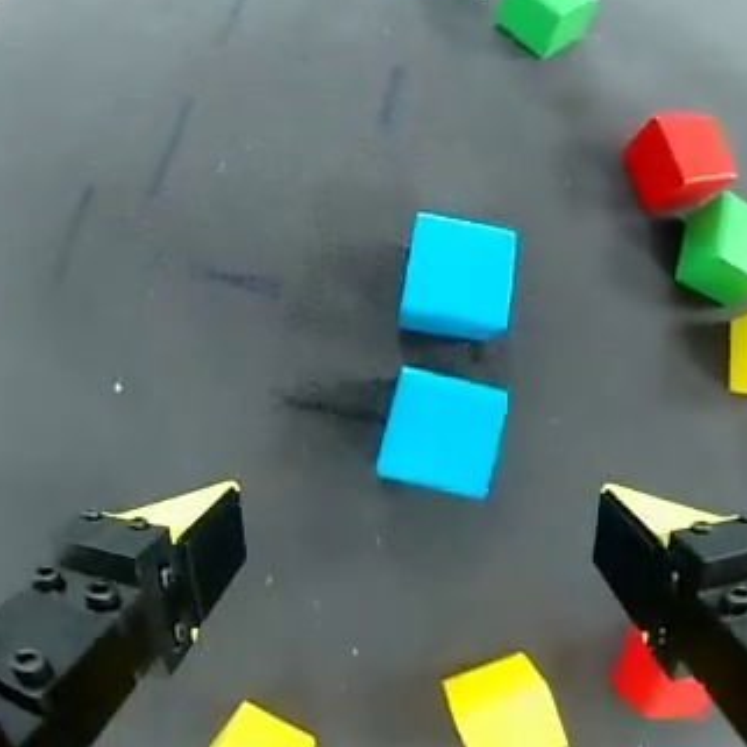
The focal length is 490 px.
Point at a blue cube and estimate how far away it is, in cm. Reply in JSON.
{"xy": [445, 429], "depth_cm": 12.9}
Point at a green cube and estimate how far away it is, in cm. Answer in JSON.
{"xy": [548, 10], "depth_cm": 17.0}
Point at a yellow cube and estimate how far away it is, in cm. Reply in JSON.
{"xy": [501, 703], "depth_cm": 11.2}
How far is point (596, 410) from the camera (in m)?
0.16
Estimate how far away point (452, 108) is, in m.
0.18
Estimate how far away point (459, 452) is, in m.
0.13
